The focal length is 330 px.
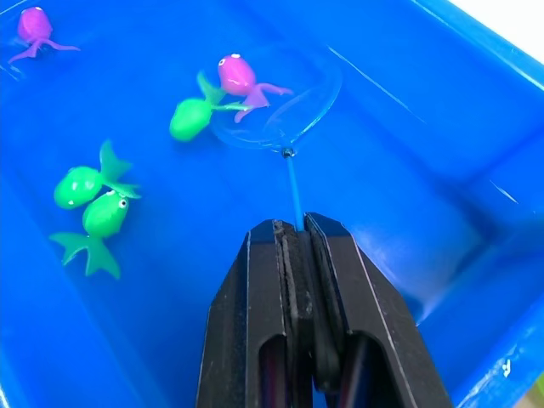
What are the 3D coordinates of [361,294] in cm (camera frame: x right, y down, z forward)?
(1.7, 1.7, 6.1)

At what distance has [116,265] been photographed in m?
0.15

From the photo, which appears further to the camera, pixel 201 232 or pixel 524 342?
pixel 201 232

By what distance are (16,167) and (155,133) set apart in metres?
0.08

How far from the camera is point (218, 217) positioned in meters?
0.16

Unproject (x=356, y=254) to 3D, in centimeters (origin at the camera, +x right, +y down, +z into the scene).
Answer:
(1.8, 1.1, 7.0)

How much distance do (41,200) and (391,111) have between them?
0.19 metres

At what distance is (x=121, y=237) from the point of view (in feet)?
0.53

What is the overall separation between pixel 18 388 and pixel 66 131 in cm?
14.4

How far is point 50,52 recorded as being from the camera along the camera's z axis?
210mm

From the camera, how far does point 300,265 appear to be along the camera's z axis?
70 mm

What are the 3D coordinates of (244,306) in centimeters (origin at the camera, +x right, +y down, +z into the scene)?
(-0.5, 1.9, 6.1)

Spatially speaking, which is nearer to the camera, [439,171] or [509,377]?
[509,377]

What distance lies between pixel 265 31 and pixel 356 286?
178 millimetres

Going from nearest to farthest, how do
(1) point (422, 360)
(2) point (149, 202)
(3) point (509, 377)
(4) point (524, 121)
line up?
(1) point (422, 360), (3) point (509, 377), (4) point (524, 121), (2) point (149, 202)

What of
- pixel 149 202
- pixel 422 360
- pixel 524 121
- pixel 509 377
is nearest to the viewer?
pixel 422 360

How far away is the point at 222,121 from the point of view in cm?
17.8

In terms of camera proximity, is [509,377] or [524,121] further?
[524,121]

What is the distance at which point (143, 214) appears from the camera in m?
0.17

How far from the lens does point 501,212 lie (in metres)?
0.14

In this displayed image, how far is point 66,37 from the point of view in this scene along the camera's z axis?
21.2 centimetres

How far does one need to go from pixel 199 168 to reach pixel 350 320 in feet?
0.43

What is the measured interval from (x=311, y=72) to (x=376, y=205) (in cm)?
8.1
